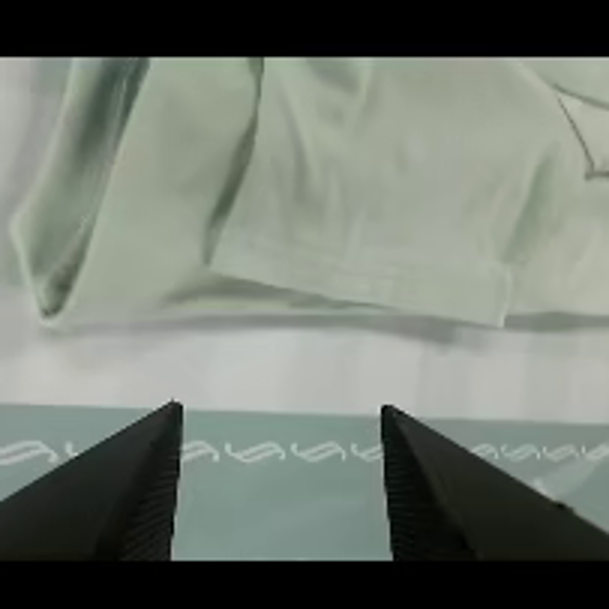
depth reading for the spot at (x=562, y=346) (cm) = 43.7
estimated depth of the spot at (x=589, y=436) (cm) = 45.6
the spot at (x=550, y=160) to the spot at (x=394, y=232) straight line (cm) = 12.0
